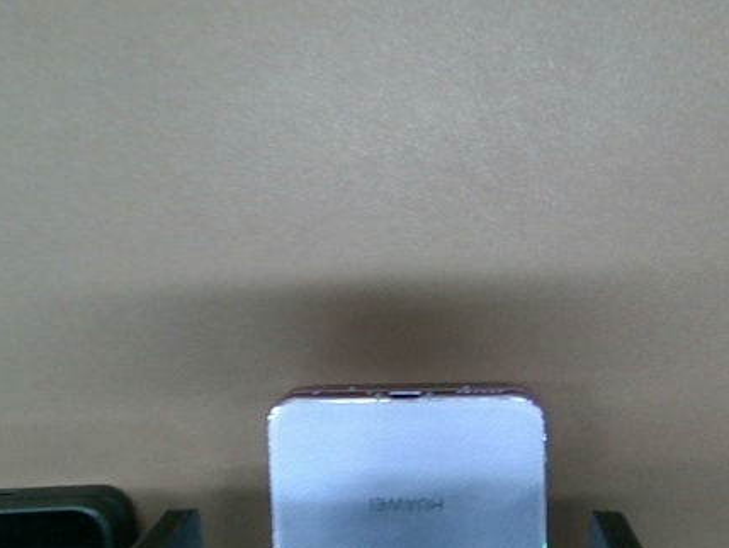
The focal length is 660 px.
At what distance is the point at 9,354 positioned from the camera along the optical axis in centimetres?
19.8

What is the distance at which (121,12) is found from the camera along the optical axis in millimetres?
185

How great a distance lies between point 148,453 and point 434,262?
9.9 cm

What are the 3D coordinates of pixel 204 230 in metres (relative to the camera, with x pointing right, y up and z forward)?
(-0.044, 0.012, 0.189)

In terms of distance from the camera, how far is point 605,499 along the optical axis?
18.7cm

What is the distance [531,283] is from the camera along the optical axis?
0.182 m

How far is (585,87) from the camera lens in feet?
0.574

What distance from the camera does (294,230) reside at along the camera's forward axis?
0.612ft

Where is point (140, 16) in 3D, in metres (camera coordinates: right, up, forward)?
(-0.060, 0.069, 0.185)

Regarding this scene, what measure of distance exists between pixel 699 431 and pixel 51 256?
19.1 cm

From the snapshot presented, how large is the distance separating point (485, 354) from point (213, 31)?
0.381ft

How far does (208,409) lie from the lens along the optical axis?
0.194m

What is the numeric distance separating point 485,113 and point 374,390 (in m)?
0.083

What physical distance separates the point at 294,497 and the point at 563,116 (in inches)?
4.99

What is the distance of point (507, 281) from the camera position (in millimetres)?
183

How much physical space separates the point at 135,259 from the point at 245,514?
8.0cm

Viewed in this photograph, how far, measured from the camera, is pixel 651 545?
0.186m

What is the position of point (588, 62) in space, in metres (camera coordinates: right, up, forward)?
(0.061, 0.058, 0.174)
